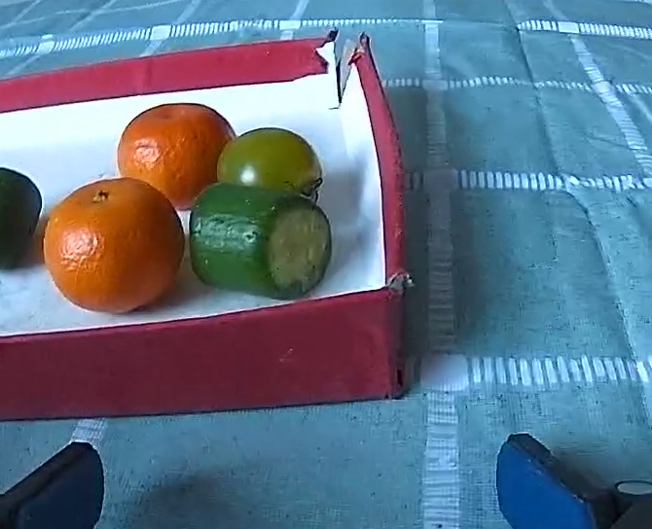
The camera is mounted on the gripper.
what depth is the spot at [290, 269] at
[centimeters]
20.4 cm
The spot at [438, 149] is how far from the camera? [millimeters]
292 mm
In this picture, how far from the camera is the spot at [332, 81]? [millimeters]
312 mm
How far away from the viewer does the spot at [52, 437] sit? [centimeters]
17.5 cm
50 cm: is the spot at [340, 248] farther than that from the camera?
no
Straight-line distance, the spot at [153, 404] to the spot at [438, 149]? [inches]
6.6 in
